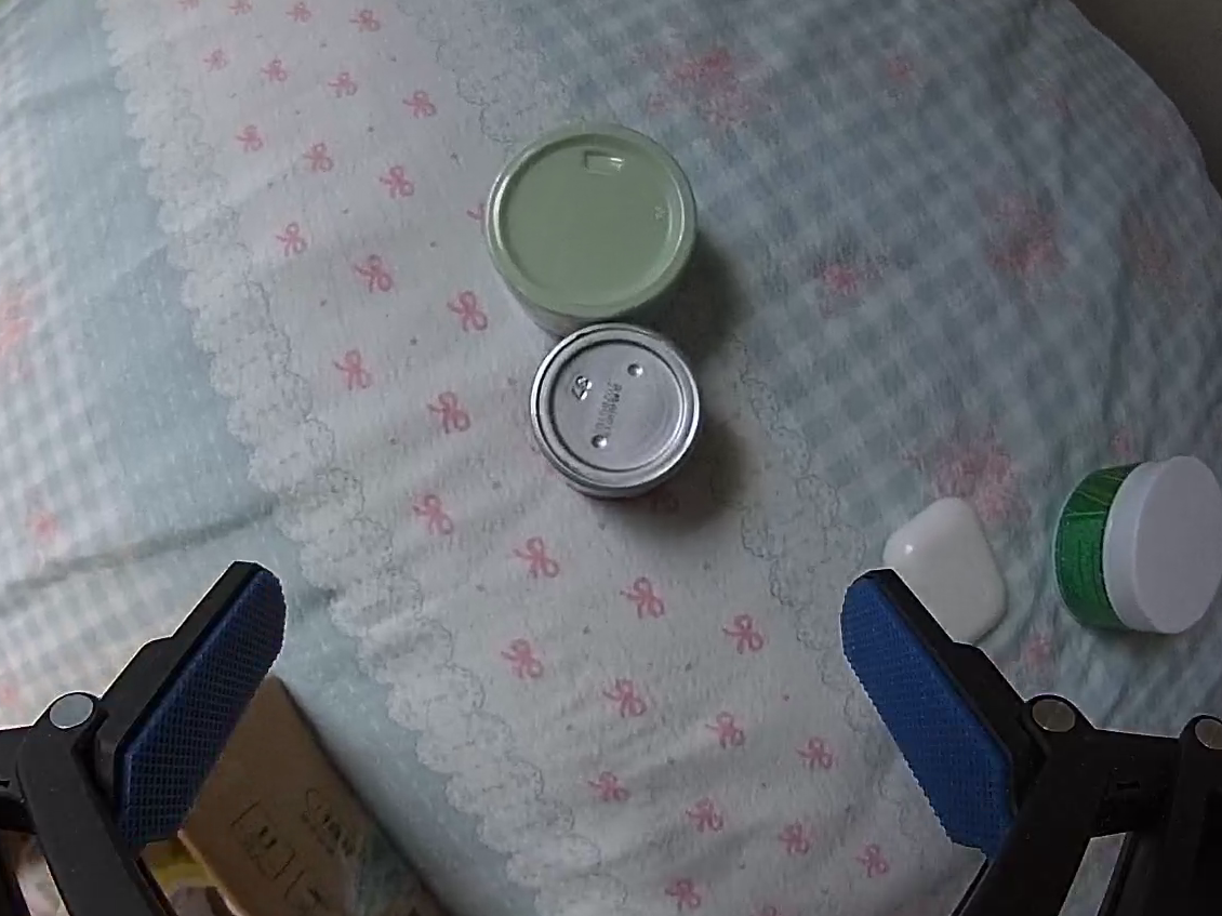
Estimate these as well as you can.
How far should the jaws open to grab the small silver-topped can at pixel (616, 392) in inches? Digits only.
2.0
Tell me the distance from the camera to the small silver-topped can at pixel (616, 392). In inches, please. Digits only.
8.0
